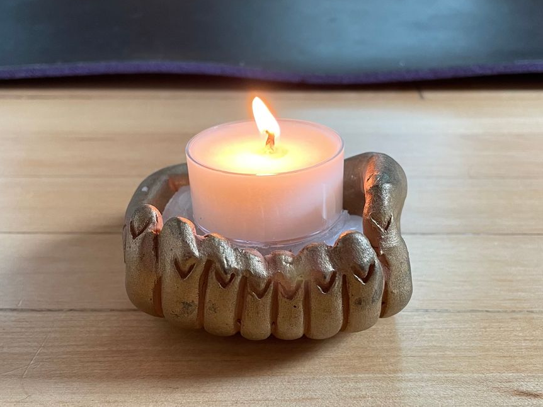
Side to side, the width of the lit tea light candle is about 3.8 cm.
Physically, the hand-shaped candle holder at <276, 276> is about 6.5 cm in length.
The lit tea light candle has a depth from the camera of 25.6 cm.
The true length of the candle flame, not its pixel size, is 1.3 cm.
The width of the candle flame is 0.5 cm.
